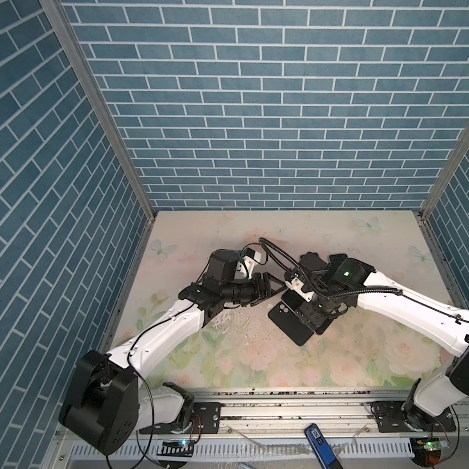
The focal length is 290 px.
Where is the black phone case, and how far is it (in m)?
(291, 323), 0.926 m
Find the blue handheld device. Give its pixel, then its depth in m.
(326, 457), 0.692 m
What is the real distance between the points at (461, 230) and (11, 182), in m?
1.30
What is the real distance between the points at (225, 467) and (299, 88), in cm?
103.8
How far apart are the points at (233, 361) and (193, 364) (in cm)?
11.6
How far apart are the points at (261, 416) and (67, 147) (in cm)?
88.7
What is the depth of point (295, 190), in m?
1.19
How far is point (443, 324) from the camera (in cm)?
45.3
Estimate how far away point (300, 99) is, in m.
0.90
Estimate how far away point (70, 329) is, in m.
0.78
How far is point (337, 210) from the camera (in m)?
1.23
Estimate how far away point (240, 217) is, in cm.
122.2
